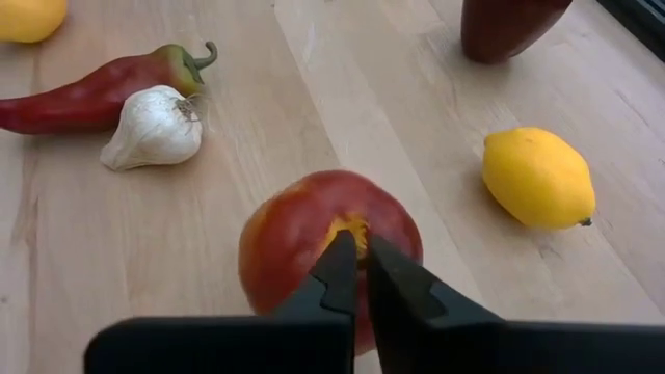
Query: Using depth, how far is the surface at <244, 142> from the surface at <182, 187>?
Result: As the crow flies, the surface at <244, 142> to the surface at <182, 187> is 5.0 cm.
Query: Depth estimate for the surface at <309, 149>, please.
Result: Along the camera's viewing axis, the surface at <309, 149> is 23.3 cm out.
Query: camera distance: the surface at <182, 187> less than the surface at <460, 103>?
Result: Yes.
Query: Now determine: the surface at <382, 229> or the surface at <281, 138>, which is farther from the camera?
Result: For the surface at <382, 229> versus the surface at <281, 138>, the deeper object is the surface at <281, 138>.
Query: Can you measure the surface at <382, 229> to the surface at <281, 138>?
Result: The distance of the surface at <382, 229> from the surface at <281, 138> is about 13.5 cm.
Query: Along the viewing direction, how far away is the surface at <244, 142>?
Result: The surface at <244, 142> appears at a camera distance of 23.3 cm.
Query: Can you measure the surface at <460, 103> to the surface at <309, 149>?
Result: The 3D distance between the surface at <460, 103> and the surface at <309, 149> comes to 12.3 cm.
